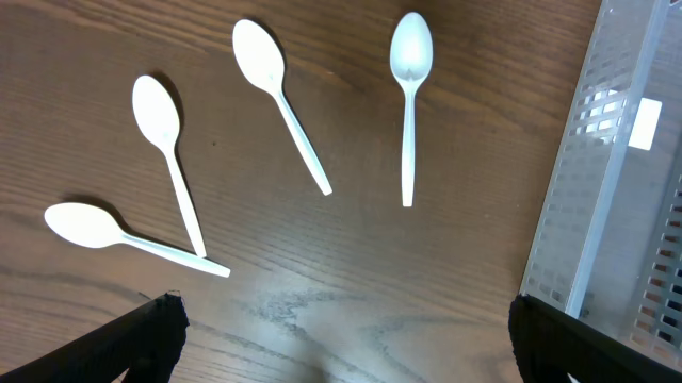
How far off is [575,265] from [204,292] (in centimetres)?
31.1

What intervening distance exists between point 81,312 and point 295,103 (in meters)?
0.28

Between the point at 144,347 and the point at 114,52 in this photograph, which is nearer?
the point at 144,347

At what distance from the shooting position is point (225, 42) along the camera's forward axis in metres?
0.31

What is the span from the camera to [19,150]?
31.7 centimetres

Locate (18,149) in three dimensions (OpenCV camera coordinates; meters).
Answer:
(-0.302, -0.040, 0.317)

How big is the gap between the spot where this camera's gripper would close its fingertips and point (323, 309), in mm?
239

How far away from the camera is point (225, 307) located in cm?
32.2

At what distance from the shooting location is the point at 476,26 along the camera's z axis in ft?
1.02

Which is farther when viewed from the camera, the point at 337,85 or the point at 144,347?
the point at 337,85

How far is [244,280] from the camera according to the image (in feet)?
1.05

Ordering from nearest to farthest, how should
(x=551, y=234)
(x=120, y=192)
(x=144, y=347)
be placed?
(x=144, y=347) → (x=551, y=234) → (x=120, y=192)

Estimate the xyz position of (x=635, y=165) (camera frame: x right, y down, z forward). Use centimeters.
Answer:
(26.5, -2.4, 31.1)

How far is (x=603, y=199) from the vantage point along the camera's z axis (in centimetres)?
23.4

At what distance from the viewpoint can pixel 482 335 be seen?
1.054ft

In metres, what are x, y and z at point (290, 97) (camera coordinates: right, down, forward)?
(-0.049, -0.086, 0.314)

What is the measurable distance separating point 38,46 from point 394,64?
1.066 feet

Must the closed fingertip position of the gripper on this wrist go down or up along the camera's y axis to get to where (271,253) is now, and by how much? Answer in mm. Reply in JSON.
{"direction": "down", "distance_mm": 23}

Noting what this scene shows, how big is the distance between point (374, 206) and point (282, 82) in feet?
0.46

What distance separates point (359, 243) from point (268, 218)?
87 millimetres

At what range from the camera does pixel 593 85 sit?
288mm

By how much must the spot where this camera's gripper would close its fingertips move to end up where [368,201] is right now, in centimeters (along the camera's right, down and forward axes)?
(2.3, -2.5, 22.2)

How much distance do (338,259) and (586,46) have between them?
297 mm

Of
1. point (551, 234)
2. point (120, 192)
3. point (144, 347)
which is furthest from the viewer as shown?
point (120, 192)

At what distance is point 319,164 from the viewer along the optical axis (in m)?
0.32

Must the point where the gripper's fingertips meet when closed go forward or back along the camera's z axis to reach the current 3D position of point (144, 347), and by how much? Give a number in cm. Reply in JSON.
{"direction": "back", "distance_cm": 1.7}
